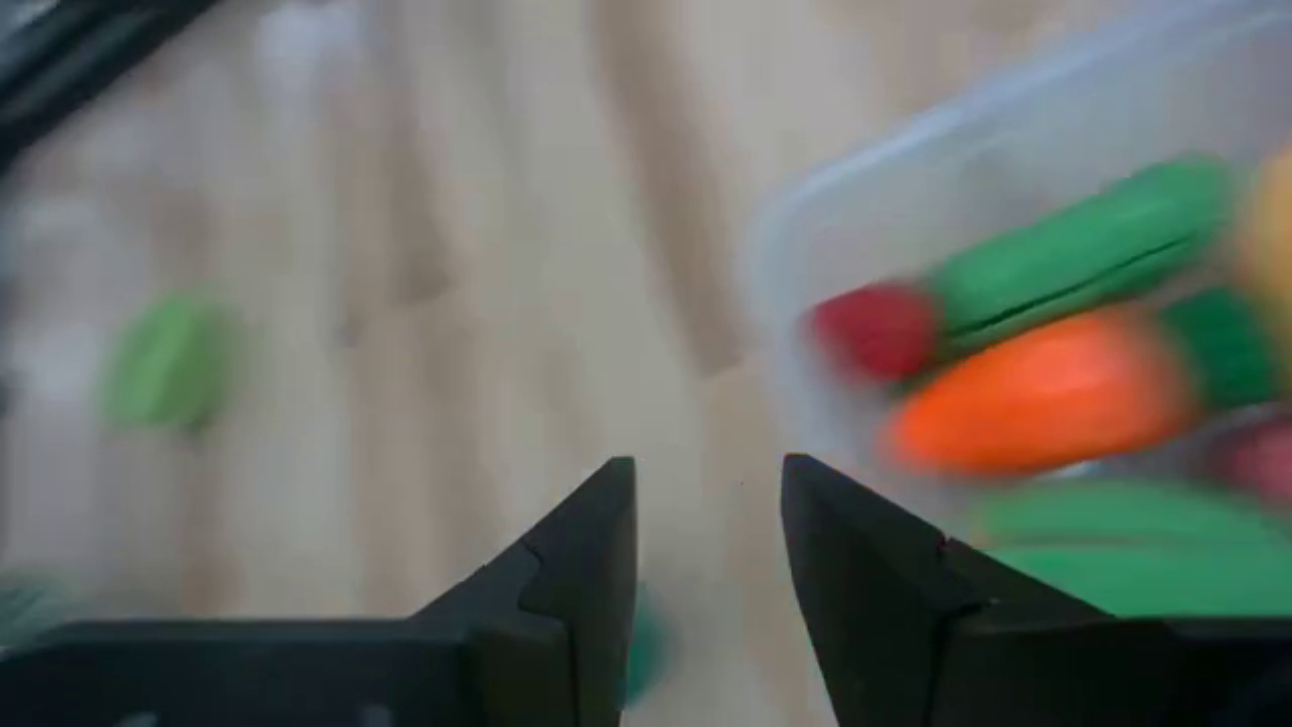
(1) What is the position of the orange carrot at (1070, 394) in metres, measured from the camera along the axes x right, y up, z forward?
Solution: (0.108, -0.007, 0.167)
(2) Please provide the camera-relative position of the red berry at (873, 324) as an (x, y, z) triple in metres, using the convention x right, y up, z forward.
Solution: (0.065, 0.013, 0.191)
